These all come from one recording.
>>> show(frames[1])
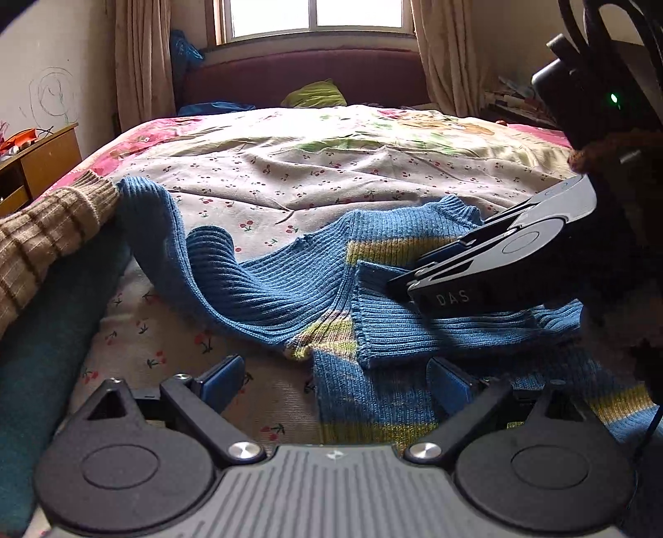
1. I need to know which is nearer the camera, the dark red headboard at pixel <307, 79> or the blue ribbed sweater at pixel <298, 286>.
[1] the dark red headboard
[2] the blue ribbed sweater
2
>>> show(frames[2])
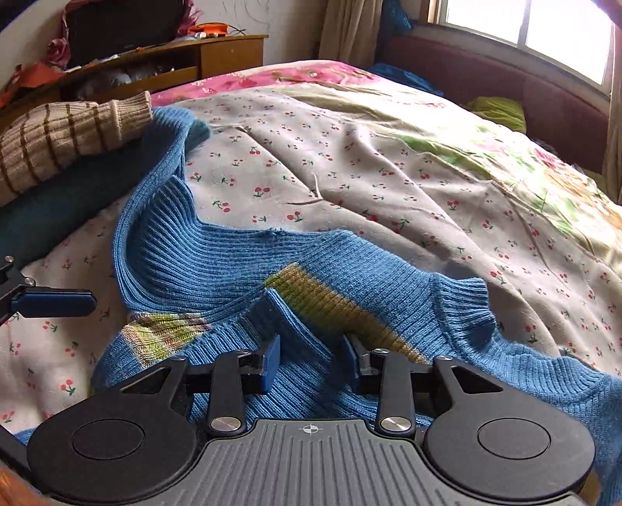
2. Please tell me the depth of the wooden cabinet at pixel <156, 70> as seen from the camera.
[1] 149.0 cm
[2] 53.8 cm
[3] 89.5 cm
3
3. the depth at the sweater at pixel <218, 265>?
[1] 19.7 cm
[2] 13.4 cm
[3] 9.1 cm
1
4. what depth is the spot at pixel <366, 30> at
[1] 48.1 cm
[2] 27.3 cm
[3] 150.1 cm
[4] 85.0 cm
3
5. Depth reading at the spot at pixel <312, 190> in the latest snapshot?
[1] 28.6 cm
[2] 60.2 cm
1
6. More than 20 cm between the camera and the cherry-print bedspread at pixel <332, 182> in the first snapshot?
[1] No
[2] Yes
2
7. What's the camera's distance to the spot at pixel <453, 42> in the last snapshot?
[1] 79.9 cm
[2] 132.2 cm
2
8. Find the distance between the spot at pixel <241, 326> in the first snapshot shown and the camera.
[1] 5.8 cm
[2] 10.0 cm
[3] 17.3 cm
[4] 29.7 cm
3
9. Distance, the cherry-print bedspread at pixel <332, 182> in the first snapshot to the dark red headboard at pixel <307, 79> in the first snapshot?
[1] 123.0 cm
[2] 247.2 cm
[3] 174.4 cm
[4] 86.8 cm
3
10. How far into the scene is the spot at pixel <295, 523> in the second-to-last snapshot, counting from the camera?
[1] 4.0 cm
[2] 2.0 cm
1
